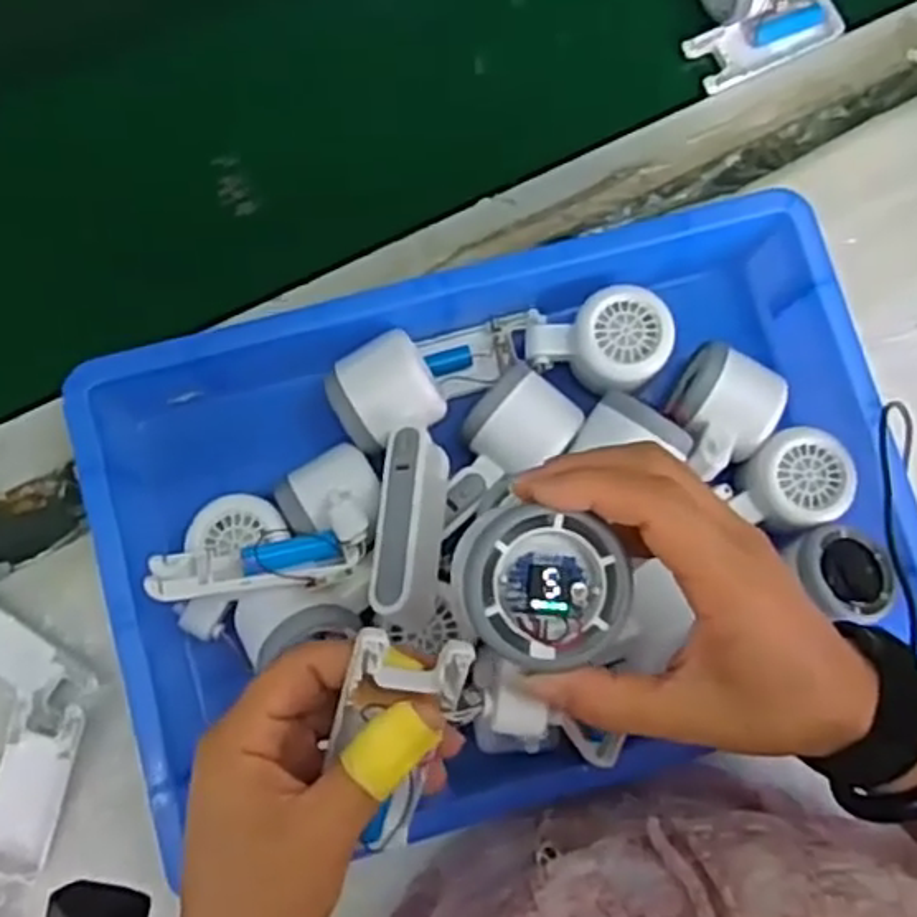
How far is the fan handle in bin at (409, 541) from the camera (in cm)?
50.0
